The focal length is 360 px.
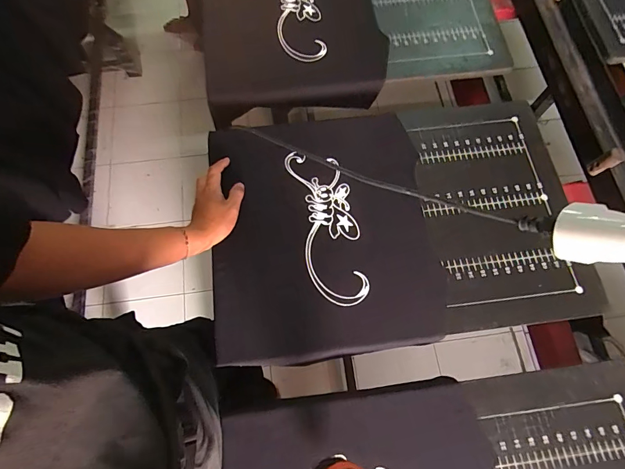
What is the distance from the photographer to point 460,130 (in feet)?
2.159

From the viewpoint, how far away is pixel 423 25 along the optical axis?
745 millimetres

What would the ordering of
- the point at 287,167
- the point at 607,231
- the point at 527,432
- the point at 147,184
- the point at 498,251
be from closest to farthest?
the point at 607,231 → the point at 527,432 → the point at 498,251 → the point at 287,167 → the point at 147,184

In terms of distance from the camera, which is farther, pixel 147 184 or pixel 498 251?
pixel 147 184

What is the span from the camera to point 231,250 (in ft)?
1.901

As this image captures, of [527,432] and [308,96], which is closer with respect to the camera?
[527,432]

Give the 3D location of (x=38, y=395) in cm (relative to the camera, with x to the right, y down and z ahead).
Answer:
(-17.2, 10.1, 22.7)

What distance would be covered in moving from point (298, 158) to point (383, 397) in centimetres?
40.3

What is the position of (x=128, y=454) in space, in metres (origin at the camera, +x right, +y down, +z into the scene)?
(-0.155, 0.185, 0.304)

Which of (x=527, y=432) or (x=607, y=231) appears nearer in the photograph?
(x=607, y=231)

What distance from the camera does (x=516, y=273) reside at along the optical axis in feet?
1.886

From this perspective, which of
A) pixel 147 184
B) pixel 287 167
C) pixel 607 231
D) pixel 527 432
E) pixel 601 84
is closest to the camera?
pixel 607 231

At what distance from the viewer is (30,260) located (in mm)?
380

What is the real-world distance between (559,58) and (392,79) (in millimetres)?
332

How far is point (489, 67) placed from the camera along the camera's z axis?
72.9 centimetres

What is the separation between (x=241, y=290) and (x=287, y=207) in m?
0.156

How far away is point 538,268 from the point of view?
577 millimetres

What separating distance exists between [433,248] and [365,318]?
0.162m

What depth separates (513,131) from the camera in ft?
2.188

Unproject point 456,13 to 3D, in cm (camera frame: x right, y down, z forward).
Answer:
(29.9, -46.1, 75.4)

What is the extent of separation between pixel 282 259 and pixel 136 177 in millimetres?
1480

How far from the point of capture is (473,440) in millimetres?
490

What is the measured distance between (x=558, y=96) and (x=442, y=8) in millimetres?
299
